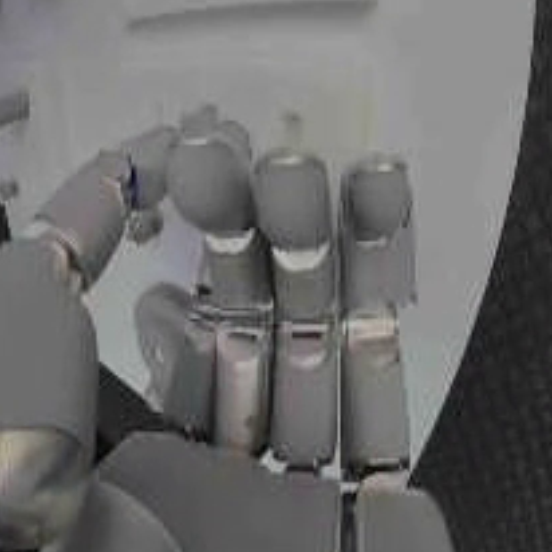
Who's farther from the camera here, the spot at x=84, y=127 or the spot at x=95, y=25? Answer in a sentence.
I think the spot at x=84, y=127.

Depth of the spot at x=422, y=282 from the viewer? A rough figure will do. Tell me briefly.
About 0.14 metres from the camera.

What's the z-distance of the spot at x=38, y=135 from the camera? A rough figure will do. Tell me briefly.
Looks like 0.20 metres.

